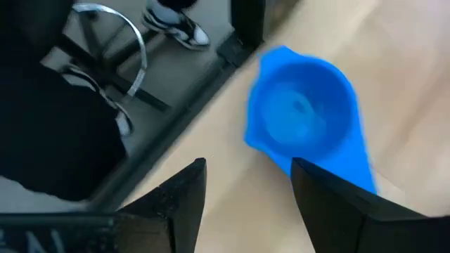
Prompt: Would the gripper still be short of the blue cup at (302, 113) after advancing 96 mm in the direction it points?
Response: No.

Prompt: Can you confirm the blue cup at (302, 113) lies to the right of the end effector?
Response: Yes.

